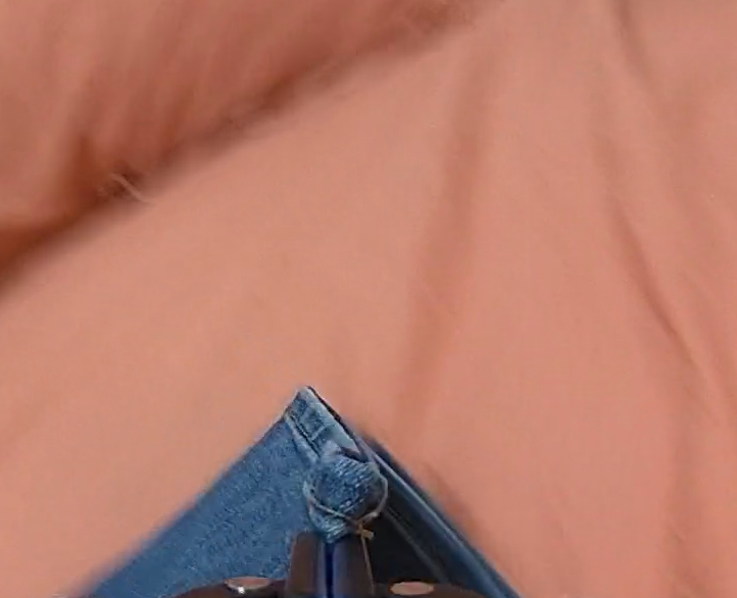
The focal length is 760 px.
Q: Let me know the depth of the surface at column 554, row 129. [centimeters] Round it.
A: 38 cm
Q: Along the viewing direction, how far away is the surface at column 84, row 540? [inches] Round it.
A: 13 in
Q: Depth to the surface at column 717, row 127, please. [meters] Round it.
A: 0.33 m
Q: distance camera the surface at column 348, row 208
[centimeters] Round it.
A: 41 cm
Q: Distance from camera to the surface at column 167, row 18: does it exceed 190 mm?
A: Yep
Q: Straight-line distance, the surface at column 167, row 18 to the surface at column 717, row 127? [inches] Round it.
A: 14 in
